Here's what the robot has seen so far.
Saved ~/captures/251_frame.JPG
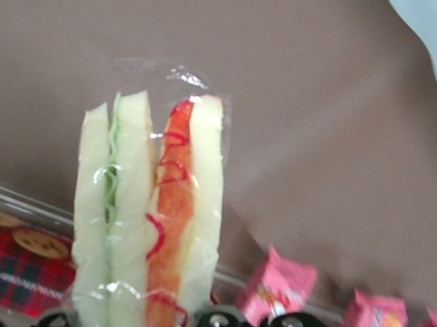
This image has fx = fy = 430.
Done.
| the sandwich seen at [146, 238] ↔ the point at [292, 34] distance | 390 mm |
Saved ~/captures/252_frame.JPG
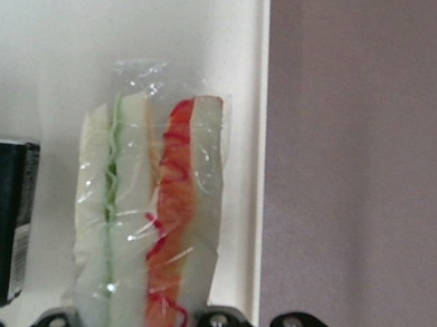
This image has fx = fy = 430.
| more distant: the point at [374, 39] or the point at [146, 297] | The point at [374, 39] |
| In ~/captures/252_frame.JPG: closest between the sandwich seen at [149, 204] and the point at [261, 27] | The sandwich seen at [149, 204] |
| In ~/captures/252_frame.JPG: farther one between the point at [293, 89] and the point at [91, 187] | The point at [293, 89] |
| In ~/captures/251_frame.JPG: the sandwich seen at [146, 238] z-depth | 125 mm |
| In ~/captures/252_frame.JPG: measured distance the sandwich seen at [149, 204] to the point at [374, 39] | 160 mm |
